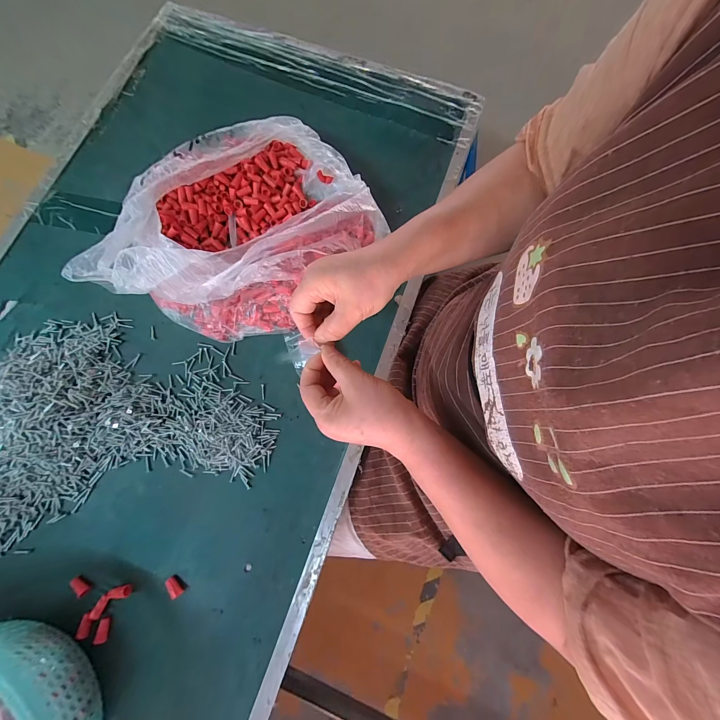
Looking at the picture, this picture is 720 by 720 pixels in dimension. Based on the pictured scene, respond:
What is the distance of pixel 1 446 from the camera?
14.58 inches

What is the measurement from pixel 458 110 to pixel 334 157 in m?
0.261

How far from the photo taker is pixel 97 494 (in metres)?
0.383

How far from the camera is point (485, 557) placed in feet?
0.814

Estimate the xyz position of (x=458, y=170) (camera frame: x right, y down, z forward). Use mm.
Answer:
(160, -309, 499)

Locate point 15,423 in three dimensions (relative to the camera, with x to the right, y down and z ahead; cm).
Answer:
(-41.1, 7.6, 36.5)

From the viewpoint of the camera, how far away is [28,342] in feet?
1.367

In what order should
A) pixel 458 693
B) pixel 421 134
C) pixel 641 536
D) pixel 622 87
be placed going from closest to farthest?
pixel 641 536 < pixel 622 87 < pixel 421 134 < pixel 458 693

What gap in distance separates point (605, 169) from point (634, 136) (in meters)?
0.016

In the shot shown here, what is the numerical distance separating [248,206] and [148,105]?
0.275 m

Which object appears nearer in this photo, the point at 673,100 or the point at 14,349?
the point at 673,100

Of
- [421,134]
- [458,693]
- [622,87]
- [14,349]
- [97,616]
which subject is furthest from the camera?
[458,693]

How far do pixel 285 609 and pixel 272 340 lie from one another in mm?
329

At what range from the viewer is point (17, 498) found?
0.371m

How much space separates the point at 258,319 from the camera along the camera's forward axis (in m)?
0.409

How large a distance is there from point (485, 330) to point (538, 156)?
0.536 ft

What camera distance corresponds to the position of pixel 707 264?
0.435 ft

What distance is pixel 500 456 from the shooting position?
24.2 centimetres

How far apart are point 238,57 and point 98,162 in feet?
0.990

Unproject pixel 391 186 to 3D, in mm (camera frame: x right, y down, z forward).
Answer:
(51, -280, 493)

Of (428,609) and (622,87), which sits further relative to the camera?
(428,609)

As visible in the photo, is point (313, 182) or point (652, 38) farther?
point (313, 182)

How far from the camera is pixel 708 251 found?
132mm
